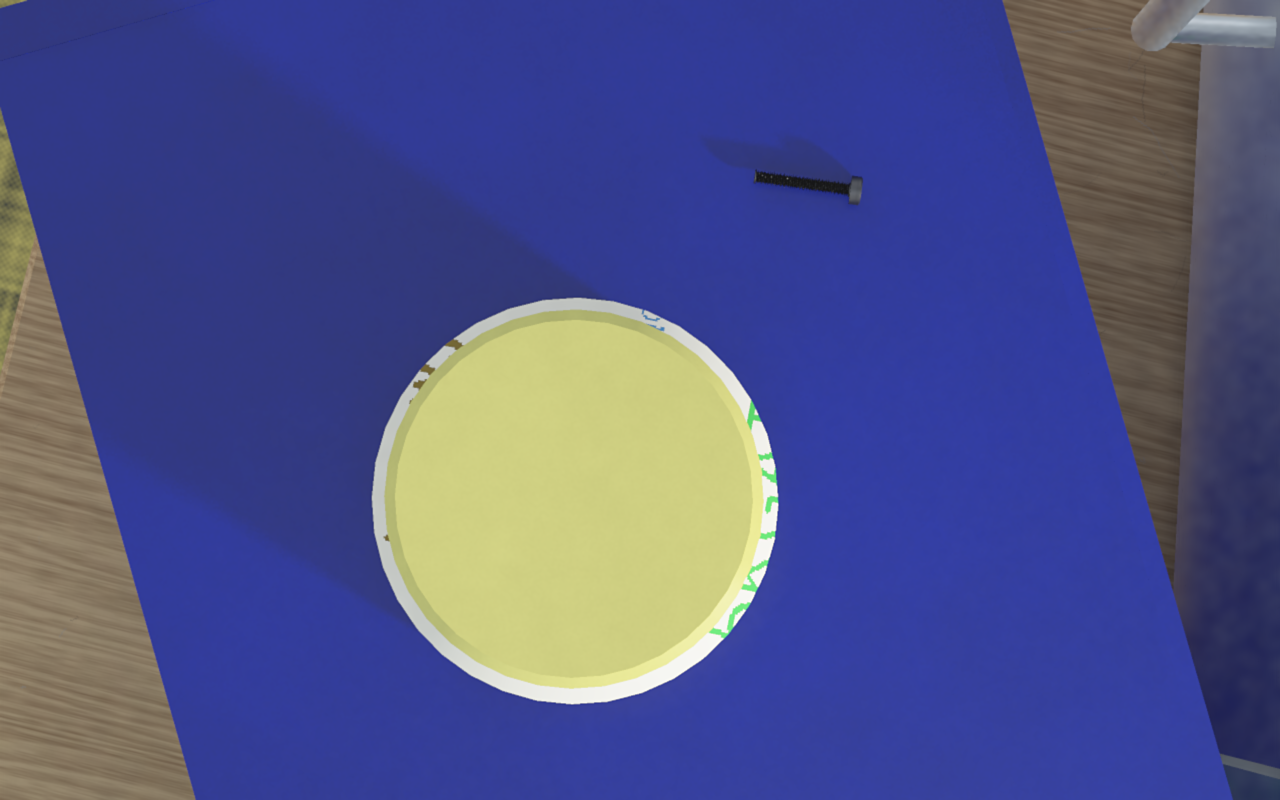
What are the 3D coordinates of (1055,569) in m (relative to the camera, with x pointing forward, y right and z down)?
(1.170, 0.082, 0.033)

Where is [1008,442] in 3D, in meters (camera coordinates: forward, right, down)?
(1.171, 0.072, 0.008)

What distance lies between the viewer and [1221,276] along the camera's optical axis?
160.9cm

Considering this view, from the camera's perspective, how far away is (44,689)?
5.587ft

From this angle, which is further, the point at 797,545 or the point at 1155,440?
the point at 1155,440

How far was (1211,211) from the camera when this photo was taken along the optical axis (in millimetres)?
1649

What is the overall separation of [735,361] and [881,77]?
6.3 cm

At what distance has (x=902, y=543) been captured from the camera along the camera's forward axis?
3.839ft

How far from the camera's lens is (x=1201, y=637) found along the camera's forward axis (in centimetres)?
161.0

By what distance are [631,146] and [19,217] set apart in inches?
50.99

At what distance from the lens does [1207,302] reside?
164.6 centimetres

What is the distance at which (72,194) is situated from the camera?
1.17 m

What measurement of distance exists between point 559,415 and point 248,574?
0.12m

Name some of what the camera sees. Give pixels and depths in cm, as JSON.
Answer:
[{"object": "bolt", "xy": [815, 184], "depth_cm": 116.9}]

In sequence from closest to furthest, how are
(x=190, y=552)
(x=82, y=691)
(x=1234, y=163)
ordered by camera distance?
(x=190, y=552) → (x=1234, y=163) → (x=82, y=691)

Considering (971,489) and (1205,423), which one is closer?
(971,489)

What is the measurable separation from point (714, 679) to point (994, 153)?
11.7 centimetres

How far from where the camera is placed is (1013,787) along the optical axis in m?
1.17
